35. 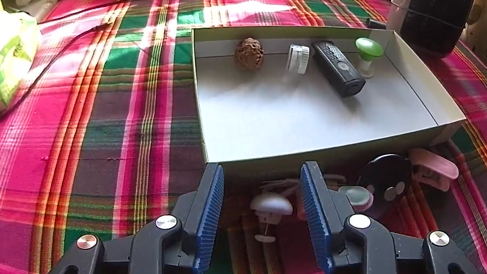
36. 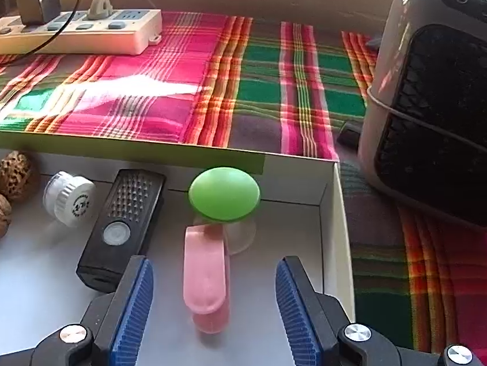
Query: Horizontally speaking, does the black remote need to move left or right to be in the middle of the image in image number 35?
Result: Left.
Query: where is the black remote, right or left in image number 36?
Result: Left.
